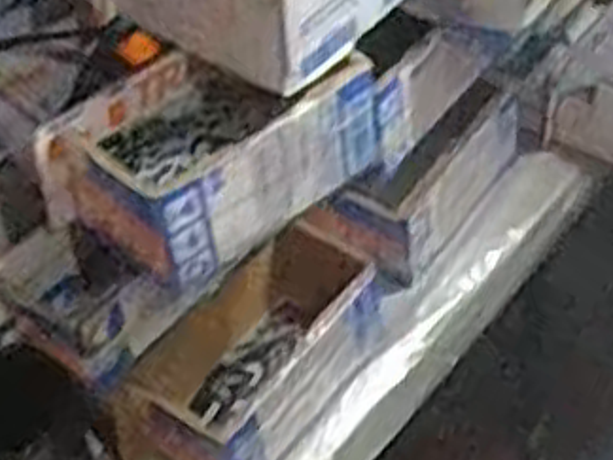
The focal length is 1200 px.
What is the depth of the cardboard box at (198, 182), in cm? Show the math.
Edge pixels: (68, 220), (363, 55)
Real size: about 18.8 cm
Size in the image = sqrt((363 - 68)^2 + (220 - 55)^2) = 338 px
Distance = focal length * real size / size in the image = 1200 * 18.8 / 338 = 66.7 cm
